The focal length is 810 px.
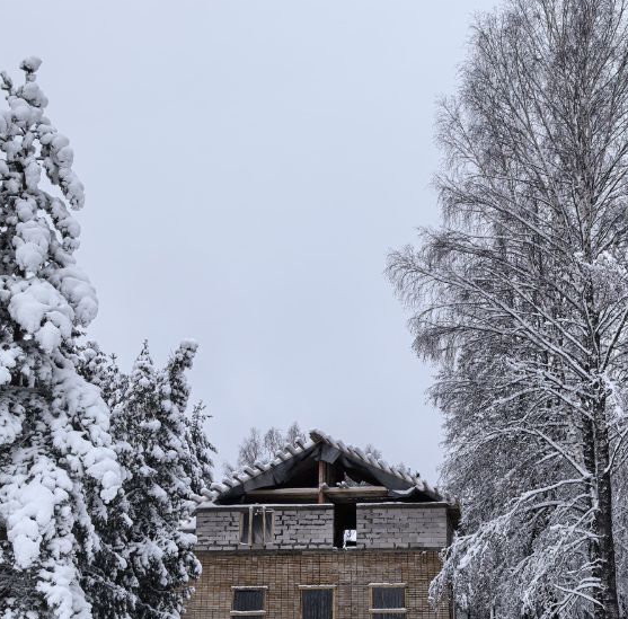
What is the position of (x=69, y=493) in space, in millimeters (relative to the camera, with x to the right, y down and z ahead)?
(-3628, 2729, 12149)

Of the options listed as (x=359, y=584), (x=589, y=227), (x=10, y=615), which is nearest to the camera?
(x=10, y=615)

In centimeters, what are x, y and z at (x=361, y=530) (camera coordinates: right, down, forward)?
(127, 590, 2160)

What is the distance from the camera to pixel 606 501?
14522 millimetres

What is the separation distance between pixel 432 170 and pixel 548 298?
3454mm

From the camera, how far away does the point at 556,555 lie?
1355 centimetres

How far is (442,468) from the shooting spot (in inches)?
817

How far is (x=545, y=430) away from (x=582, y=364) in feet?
8.48

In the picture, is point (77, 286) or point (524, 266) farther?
point (524, 266)

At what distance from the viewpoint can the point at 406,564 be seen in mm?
21132

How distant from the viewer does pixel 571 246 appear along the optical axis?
15346mm

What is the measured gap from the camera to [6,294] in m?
11.9

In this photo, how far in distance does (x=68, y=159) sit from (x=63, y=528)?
5632 mm

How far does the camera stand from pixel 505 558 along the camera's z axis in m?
17.9

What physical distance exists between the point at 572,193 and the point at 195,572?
12.5 meters

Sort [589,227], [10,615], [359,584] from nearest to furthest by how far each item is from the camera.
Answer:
[10,615]
[589,227]
[359,584]

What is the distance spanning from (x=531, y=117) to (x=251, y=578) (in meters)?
13.8

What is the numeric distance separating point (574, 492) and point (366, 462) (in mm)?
5572

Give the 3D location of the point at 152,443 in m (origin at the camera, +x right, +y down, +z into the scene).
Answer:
(-3.80, 3.16, 19.25)

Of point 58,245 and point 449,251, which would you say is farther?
point 449,251

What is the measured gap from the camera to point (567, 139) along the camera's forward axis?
51.1 feet

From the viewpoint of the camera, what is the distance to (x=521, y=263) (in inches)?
638
